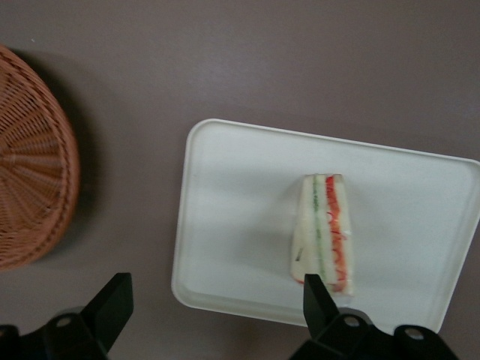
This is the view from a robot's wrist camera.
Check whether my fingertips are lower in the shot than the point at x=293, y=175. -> Yes.
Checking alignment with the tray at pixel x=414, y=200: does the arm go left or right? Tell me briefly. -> Looks like right.
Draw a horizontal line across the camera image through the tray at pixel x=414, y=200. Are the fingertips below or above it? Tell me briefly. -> The fingertips appear below the tray at pixel x=414, y=200 in the camera image.
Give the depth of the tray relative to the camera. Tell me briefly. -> 369 mm.
